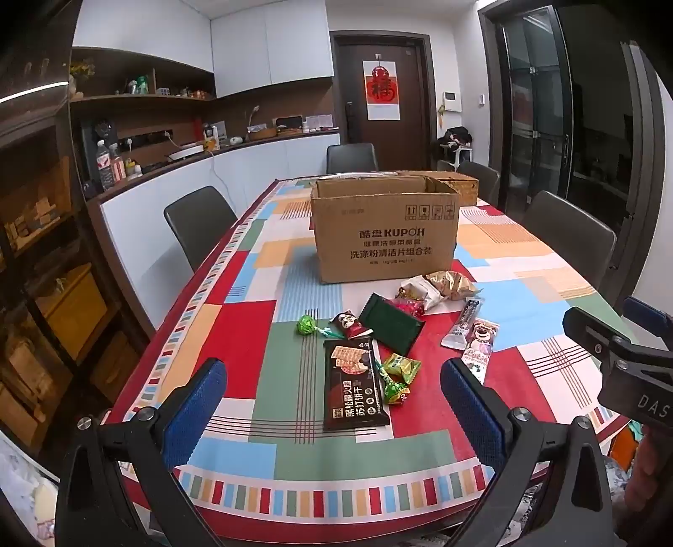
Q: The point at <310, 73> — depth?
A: Close to 154.7 cm.
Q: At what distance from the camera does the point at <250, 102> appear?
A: Roughly 187.4 cm.
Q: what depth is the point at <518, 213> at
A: Somewhere near 161.3 cm.
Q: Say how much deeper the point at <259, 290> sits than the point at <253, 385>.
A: 16.3 cm behind.
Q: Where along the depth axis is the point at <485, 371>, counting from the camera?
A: The camera is 25.5 cm from the point at <485, 371>.
